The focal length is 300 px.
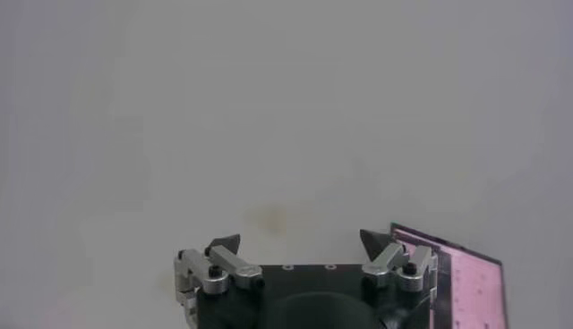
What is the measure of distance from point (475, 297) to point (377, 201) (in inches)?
12.72

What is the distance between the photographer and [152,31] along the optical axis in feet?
2.022

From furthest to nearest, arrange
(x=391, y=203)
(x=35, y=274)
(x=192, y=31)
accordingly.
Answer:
(x=391, y=203)
(x=192, y=31)
(x=35, y=274)

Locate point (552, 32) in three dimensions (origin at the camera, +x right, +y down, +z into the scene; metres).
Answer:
(0.797, -0.415, 0.883)

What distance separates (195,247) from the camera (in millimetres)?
605

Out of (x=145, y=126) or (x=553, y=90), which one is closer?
(x=145, y=126)

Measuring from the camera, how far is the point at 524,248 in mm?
815

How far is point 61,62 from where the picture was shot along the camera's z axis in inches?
22.57

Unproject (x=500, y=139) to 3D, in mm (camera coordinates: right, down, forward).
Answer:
(589, -84, 815)

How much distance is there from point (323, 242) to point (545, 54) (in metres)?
0.878

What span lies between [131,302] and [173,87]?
0.437 metres

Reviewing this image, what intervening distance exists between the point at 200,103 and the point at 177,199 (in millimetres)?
207

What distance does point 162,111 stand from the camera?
601 millimetres

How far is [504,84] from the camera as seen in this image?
0.828 meters

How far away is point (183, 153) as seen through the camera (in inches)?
23.85

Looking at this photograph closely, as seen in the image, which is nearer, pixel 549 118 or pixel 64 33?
pixel 64 33

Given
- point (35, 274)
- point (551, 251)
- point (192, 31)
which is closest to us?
point (35, 274)

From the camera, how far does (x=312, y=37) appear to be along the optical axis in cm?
69.1

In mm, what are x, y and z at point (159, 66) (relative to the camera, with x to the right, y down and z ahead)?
(-269, -216, 613)

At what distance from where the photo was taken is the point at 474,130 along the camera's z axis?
0.794 meters

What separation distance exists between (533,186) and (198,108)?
0.935m

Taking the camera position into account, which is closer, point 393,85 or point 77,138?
point 77,138

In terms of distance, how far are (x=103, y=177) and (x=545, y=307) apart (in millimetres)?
1171
